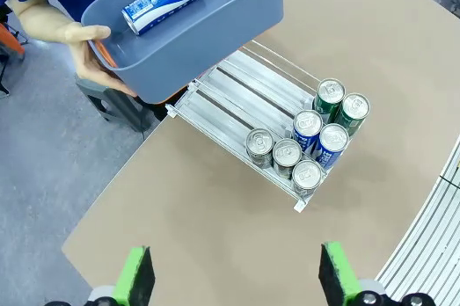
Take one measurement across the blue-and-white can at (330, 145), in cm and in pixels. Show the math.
True span ≈ 4.8 cm
Edge pixels: (318, 137), (341, 152)
Span in pixels = sqrt((341 - 318)^2 + (152 - 137)^2) = 27 px
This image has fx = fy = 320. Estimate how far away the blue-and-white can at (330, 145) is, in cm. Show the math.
Distance = focal length * true span / span in pixels = 320 * 4.8 / 27 = 56.9 cm
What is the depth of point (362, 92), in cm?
69.6
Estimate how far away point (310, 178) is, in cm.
53.6
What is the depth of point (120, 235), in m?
0.67
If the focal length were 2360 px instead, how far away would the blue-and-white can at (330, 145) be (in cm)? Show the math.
Distance = focal length * true span / span in pixels = 2360 * 4.8 / 27 = 419.6 cm
